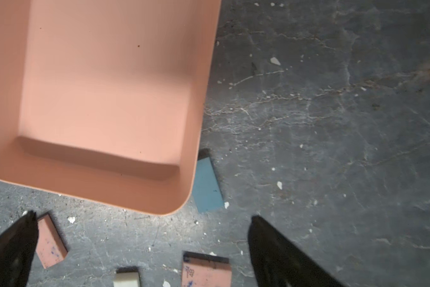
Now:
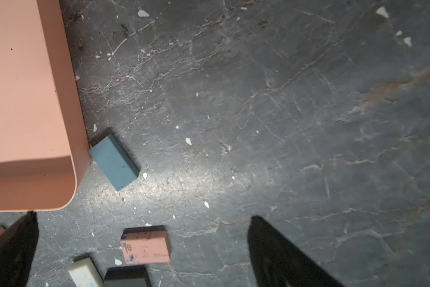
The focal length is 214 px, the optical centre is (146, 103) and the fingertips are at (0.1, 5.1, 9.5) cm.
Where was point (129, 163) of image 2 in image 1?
[219, 188]
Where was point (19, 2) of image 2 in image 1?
[162, 8]
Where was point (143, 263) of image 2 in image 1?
out of view
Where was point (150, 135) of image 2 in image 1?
[245, 168]
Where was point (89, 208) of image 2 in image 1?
[156, 221]
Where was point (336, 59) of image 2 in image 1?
[426, 155]
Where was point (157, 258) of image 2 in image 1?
out of view
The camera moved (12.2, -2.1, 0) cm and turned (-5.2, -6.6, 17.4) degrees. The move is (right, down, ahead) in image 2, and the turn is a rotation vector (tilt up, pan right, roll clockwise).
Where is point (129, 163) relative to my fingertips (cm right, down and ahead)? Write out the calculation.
In image 1: (219, 188)
Lens distortion: small
Without the rotation = (219, 188) rotated by (5.2, 6.6, -17.4) degrees = (265, 141)
Parallax in x = 265 - 129 = 136 px
Pixels from centre = 265 - 146 = 119 px
Depth = (focal length × move right - pixels from centre × move ahead) / parallax = (214 × 12.2 - 119 × 0) / 136 = (2610.8 - 0) / 136 = 2610.8 / 136 = 19.2 cm
Right of the camera ≈ -1.5 cm
Down from the camera ≈ 5.0 cm
From the fingertips = (right, down, depth) - fingertips = (-1.5, 5.0, 19.2) - (0.1, 5.1, 9.5) = (-1.6, -0.1, 9.7) cm
Is that point where the fingertips would close? no
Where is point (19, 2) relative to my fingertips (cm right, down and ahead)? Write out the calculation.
In image 1: (162, 8)
Lens distortion: small
Without the rotation = (162, 8) rotated by (5.2, 6.6, -17.4) degrees = (154, -21)
Parallax in x = 154 - 19 = 135 px
Pixels from centre = 154 - 146 = 8 px
Depth = (focal length × move right - pixels from centre × move ahead) / parallax = (214 × 12.2 - 8 × 0) / 135 = (2610.8 - 0) / 135 = 2610.8 / 135 = 19.3 cm
Right of the camera ≈ -11.4 cm
Down from the camera ≈ -8.5 cm
From the fingertips = (right, down, depth) - fingertips = (-11.4, -8.5, 19.3) - (0.1, 5.1, 9.5) = (-11.5, -13.6, 9.8) cm
Is that point where the fingertips would close? no
